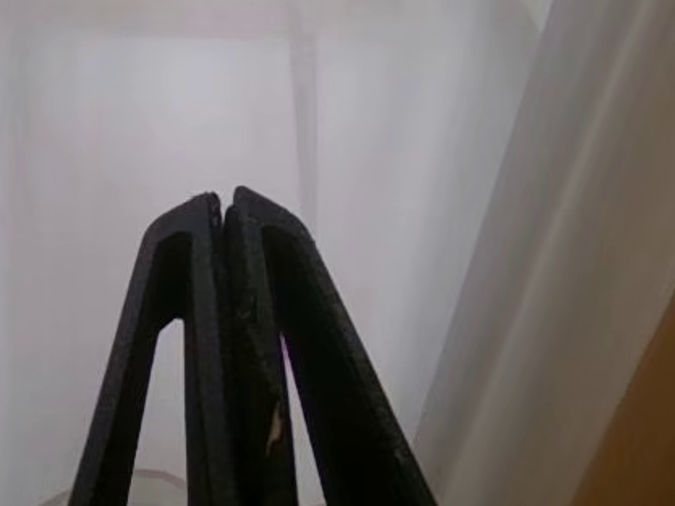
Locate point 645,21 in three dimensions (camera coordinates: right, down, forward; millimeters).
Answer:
(176, -135, 652)

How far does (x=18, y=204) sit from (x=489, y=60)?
354 millimetres

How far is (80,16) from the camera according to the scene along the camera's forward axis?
0.657 m

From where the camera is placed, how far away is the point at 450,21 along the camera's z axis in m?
0.742

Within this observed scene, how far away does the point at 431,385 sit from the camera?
95.5 cm

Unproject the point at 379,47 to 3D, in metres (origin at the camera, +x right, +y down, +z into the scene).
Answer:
(0.026, -0.143, 0.742)

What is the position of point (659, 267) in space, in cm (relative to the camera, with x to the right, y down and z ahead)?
(20.6, 1.0, 72.9)

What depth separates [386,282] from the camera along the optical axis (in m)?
0.921

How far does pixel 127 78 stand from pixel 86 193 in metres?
0.107

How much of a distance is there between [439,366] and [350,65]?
12.22 inches

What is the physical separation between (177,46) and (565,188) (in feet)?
0.942

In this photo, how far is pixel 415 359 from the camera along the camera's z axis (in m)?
0.968

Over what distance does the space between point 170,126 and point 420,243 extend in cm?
25.4

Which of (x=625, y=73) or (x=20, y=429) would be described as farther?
(x=20, y=429)

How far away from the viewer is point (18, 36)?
2.134ft

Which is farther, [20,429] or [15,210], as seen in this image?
[20,429]

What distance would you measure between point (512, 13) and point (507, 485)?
412 mm

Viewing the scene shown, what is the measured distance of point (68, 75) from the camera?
26.92 inches

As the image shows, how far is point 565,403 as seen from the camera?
839mm

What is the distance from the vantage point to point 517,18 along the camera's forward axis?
722 mm
